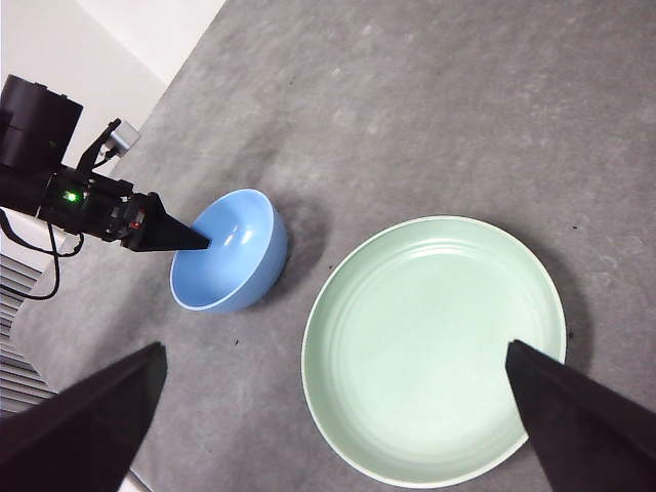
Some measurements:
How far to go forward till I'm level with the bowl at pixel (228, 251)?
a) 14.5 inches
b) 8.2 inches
a)
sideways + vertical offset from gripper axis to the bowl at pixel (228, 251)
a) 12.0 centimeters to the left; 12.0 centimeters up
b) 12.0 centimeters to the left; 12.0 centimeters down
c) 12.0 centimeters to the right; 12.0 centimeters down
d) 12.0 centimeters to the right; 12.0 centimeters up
b)
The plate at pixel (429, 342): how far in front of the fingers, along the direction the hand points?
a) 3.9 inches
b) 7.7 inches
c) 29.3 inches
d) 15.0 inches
b)
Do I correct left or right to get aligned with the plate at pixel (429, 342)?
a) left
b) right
b)
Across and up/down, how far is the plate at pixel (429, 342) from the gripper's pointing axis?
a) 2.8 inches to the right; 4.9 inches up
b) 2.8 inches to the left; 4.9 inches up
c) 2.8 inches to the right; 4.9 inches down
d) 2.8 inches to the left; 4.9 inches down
c)
